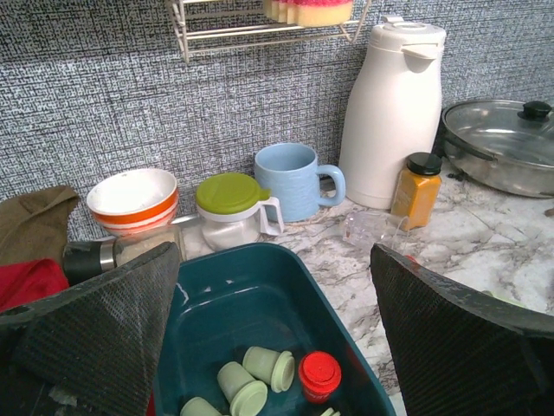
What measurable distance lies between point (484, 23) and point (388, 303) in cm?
67.3

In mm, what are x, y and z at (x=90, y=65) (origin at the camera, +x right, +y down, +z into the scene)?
(-226, -174, 406)

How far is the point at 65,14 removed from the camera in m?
0.370

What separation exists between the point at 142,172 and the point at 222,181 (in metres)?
0.133

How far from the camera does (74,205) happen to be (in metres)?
0.477

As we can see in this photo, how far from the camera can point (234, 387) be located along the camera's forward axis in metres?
0.291

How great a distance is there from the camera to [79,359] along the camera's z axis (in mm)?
78

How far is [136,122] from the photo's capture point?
1.528 ft

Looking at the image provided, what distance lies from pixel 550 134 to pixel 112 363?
0.788 metres

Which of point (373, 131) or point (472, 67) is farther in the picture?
point (472, 67)

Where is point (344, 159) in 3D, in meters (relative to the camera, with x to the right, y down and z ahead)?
(0.105, -0.078, 0.531)

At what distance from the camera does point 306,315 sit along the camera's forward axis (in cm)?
35.4

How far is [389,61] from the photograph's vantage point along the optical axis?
418mm

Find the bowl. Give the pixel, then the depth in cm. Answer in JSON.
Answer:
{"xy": [132, 197], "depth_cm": 48.8}

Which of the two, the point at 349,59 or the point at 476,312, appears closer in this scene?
the point at 476,312

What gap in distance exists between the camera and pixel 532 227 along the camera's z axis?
498 mm

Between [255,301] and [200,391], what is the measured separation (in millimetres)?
111
